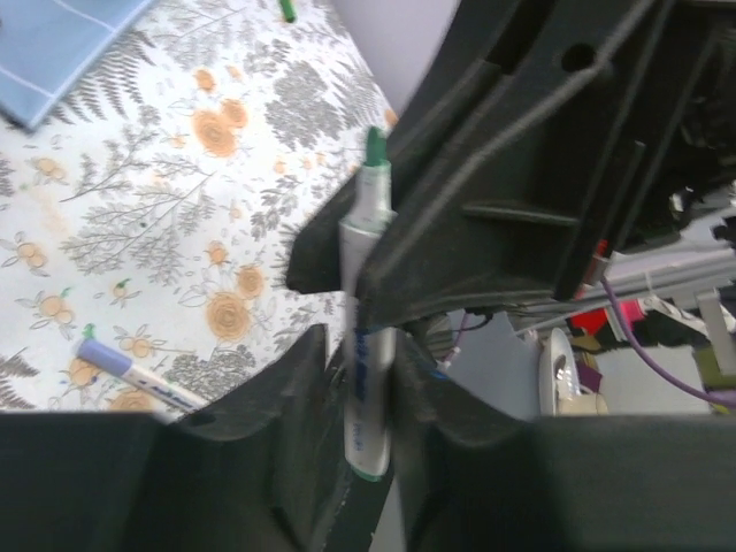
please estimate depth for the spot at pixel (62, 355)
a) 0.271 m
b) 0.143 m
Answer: a
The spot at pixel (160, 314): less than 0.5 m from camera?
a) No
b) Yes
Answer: b
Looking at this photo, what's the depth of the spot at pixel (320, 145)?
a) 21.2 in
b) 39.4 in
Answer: a
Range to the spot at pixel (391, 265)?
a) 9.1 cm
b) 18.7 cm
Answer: a
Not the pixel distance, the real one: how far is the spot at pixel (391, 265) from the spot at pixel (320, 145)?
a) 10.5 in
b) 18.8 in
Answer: b
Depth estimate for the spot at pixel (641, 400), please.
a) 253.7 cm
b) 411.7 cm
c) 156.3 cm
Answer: a
